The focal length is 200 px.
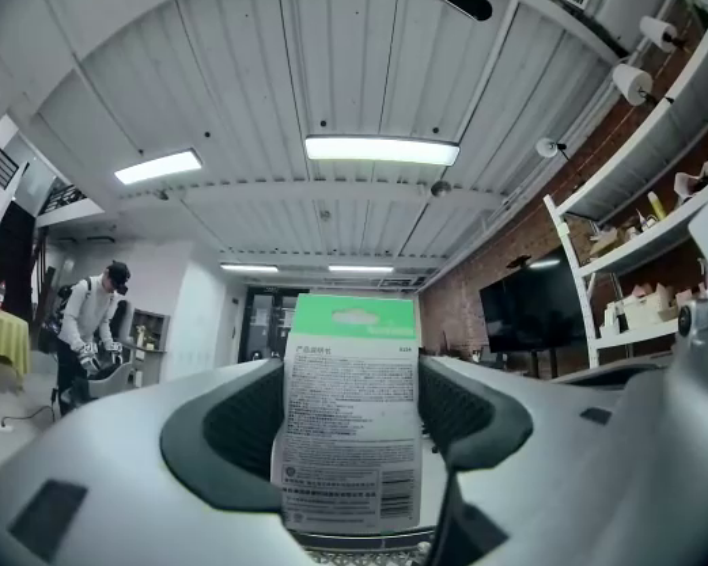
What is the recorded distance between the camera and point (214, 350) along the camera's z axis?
395.5cm

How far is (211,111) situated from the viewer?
121.0cm

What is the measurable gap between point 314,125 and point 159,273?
3.834 meters

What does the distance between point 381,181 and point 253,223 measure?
6.836 feet

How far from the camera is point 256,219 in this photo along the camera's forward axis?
2847 millimetres

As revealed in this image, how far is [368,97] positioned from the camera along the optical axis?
123.0 cm

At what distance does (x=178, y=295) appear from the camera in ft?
9.558

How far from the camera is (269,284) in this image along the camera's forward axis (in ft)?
16.980

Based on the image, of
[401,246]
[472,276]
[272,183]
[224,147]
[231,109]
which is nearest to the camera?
[231,109]

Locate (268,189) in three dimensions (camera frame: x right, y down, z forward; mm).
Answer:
(-986, -1065, 2092)

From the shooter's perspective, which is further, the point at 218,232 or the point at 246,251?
the point at 246,251

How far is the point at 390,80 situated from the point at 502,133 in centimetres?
119.7

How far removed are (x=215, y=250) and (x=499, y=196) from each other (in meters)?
5.198

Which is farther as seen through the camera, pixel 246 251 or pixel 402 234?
pixel 246 251

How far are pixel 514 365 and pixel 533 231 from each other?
153.9cm

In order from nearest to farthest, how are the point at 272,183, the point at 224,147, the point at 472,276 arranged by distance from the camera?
the point at 224,147 → the point at 272,183 → the point at 472,276

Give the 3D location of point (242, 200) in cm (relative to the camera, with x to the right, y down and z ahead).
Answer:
(-133.2, -97.0, 213.2)

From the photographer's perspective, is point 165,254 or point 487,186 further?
point 165,254

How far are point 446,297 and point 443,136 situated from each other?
3.088 meters

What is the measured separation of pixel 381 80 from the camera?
3.605ft

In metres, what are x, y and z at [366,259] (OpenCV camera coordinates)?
(0.242, -0.456, 4.024)

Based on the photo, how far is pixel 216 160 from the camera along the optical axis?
1740 millimetres

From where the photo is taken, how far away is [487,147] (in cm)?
158.7
